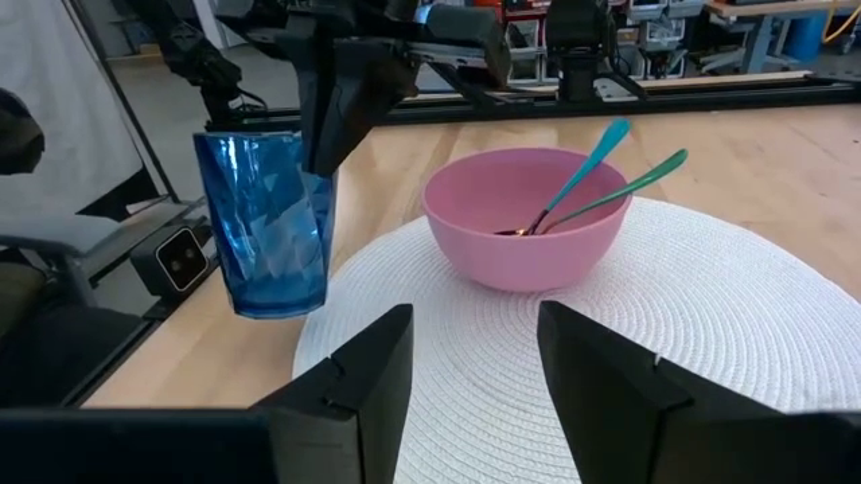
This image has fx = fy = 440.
Suppose the image is mirrored across its horizontal midline. Is the blue faceted cup then left or right of centre? Left.
Does the blue faceted cup lie within pixel columns width / 2 to width? No.
Which side edge, right or left, could the teal handle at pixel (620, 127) reach only after the longer sideways trip? Left.
If the hand sits mid-frame, which side of it, left or right, has less room to spare because of the teal handle? Right.
